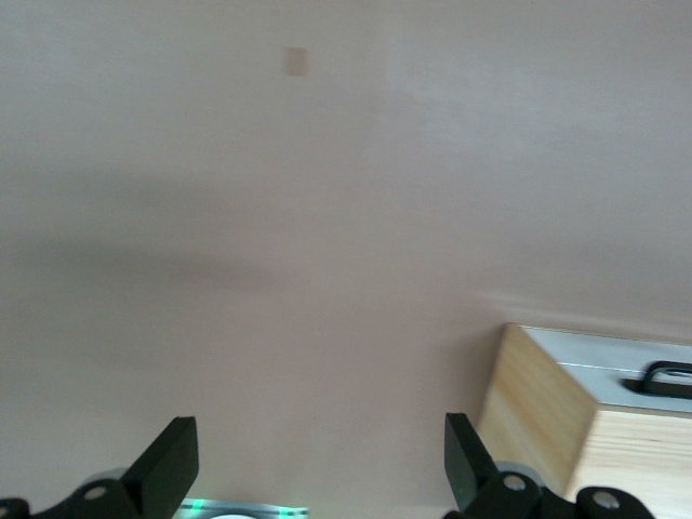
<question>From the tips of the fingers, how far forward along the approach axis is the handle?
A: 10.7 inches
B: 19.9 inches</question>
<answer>A</answer>
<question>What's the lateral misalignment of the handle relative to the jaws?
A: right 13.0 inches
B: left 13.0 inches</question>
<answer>A</answer>
